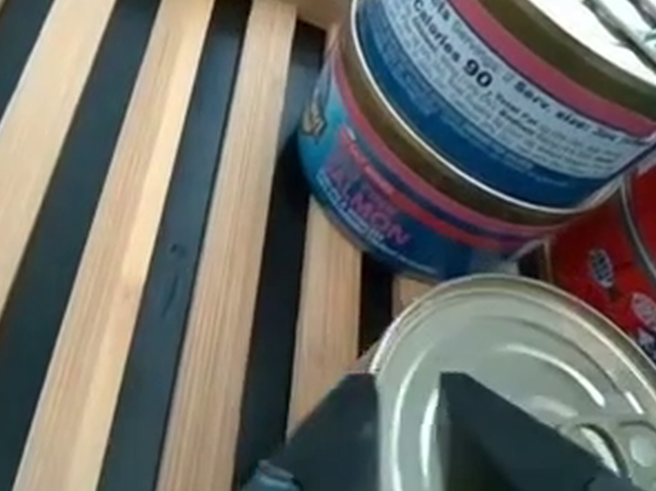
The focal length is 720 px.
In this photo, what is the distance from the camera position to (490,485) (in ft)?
0.248

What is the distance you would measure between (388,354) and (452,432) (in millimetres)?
42

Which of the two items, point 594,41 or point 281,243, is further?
point 281,243

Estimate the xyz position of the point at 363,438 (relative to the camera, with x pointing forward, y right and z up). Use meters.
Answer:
(0.081, 0.004, -0.022)

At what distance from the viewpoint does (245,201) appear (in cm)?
19.6

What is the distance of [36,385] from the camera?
0.149 m

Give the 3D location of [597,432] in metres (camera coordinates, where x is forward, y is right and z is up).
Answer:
(0.144, 0.054, -0.038)

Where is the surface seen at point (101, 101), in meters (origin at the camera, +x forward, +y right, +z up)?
(0.195, -0.061, 0.038)

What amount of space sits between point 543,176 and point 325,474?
11.0cm

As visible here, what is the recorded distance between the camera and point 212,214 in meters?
0.189

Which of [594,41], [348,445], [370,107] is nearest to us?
[348,445]

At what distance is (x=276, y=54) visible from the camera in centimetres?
22.9

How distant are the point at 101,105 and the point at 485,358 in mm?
122

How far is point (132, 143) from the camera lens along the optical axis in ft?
0.623

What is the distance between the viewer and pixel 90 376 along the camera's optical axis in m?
0.153

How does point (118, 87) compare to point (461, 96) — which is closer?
point (461, 96)

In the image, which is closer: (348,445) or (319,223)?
(348,445)

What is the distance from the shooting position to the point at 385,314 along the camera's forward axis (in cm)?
19.7

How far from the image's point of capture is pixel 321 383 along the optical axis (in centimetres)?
17.6

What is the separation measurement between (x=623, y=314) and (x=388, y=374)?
99 mm

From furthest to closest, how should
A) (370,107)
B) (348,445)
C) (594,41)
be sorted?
(370,107)
(594,41)
(348,445)

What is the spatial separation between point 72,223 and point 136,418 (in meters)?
0.051

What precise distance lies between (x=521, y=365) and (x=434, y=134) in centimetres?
5.5
